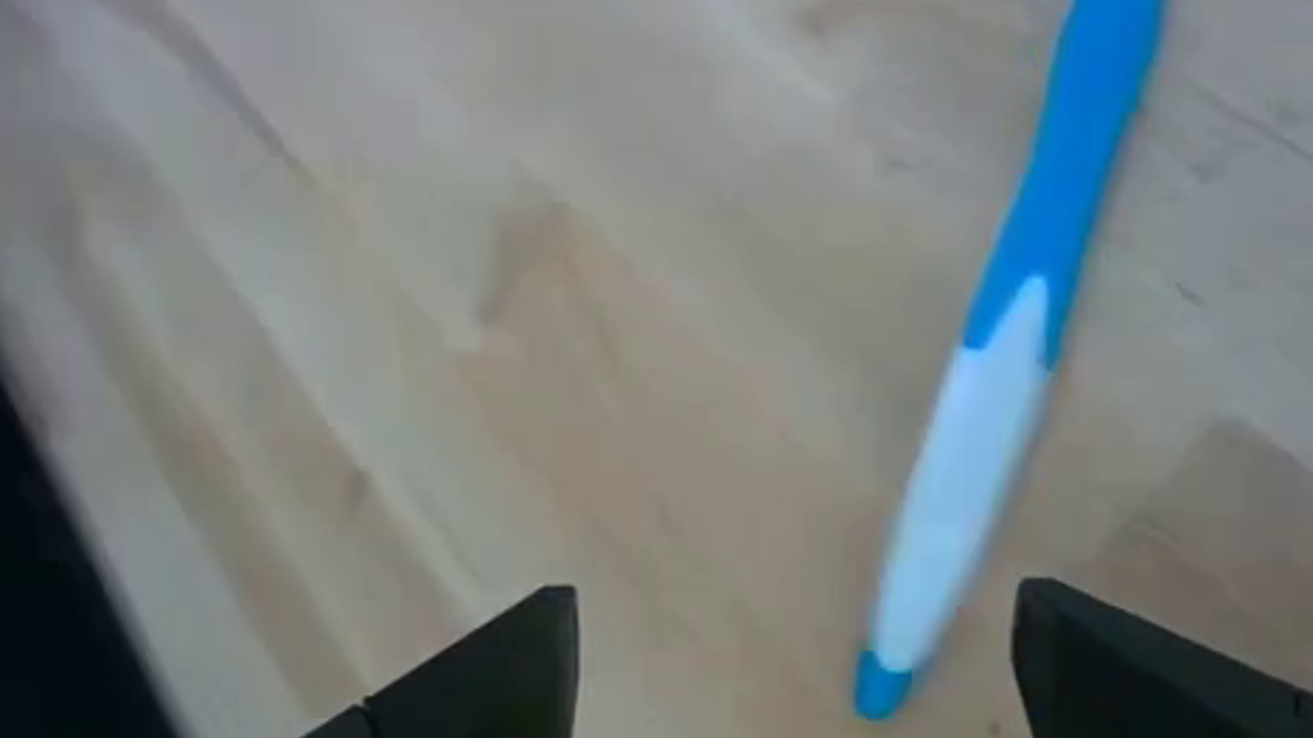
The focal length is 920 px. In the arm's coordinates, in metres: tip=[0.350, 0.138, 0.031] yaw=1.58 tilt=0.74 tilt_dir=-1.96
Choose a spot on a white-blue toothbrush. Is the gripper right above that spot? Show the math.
White-blue toothbrush: at (1002, 360)
Spot straight below the gripper: (947, 583)
Gap right in the picture ≈ 0.008 m
Gap up in the picture ≈ 0.032 m
Picture right, in the arm's axes = (cos(yaw), sin(yaw)) = (cos(1.58), sin(1.58)) = (-0.009, 1.000)
Picture up, in the arm's axes = (-sin(yaw), cos(yaw)) = (-1.000, -0.009)
Move = gap right × picture right + gap up × picture up = 0.008 × (-0.009, 1.000) + 0.032 × (-1.000, -0.009) = (-0.032, 0.008) m
New position = tip + move = (0.350, 0.138) + (-0.032, 0.008) = (0.318, 0.146) m
Distance to move = √((-0.032)² + 0.008²) = 0.033 m
Lined up (within 0.02 m)? 0.033 ≥ 0.02, so no
